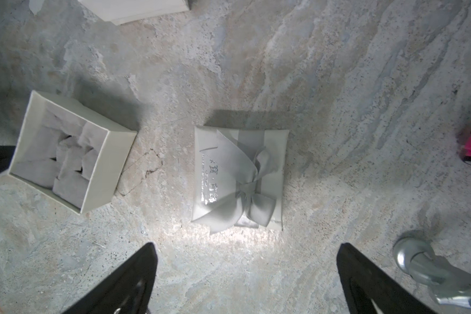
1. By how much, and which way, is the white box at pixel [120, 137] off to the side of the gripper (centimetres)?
left: 11.1 centimetres
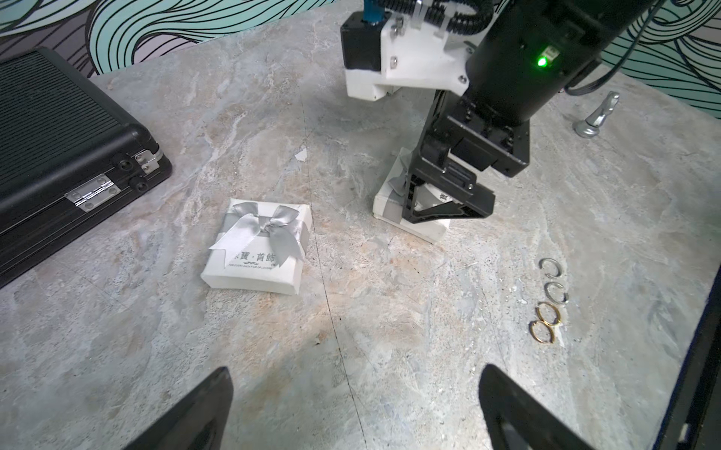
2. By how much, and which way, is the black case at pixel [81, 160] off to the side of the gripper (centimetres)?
left: 24.0 centimetres
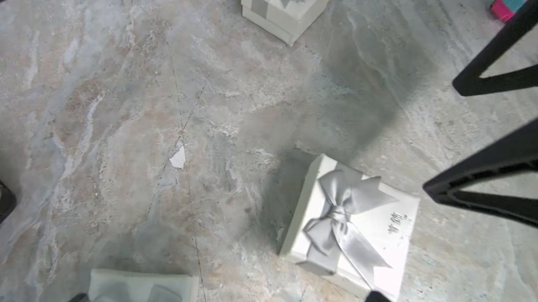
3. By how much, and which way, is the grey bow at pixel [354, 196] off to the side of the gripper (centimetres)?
right: 8.9 centimetres
